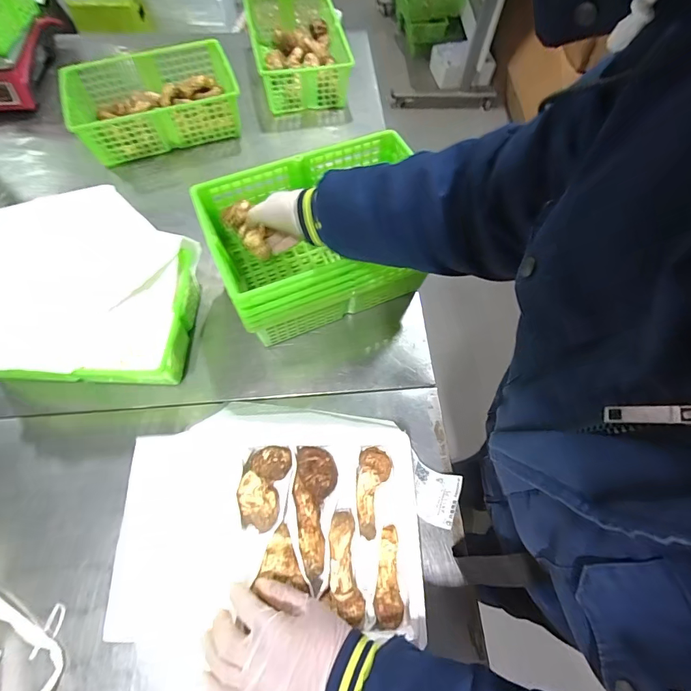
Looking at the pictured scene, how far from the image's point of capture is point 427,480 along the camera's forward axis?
1.830 ft

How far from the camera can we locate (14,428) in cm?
57.7

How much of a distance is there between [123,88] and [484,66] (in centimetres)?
194.3

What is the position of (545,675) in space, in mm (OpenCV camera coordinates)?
(361, 596, 688)

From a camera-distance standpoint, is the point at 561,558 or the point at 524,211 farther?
the point at 524,211

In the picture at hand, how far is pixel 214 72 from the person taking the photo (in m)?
0.863

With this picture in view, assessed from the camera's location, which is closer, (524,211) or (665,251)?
(665,251)

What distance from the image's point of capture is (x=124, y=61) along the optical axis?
78.8 cm

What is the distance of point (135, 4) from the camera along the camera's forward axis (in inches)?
76.85

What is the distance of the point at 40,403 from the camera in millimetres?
601

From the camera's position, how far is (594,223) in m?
0.212

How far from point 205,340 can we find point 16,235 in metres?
0.317

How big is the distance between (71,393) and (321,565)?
48.7 cm

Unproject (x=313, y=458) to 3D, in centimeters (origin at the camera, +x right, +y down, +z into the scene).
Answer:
(-3.9, 13.6, 45.7)

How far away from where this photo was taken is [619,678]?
7.06 inches

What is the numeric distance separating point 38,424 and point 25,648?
285 millimetres

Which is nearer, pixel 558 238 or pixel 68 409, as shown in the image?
pixel 558 238

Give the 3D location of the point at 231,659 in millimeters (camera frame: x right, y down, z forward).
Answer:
(-99, 274, 333)

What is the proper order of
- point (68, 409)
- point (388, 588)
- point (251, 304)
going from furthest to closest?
point (68, 409)
point (251, 304)
point (388, 588)

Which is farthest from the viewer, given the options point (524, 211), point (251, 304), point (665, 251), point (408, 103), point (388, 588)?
point (408, 103)

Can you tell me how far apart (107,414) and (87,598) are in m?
0.245

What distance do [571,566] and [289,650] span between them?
257 millimetres

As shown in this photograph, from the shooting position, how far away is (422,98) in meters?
2.178
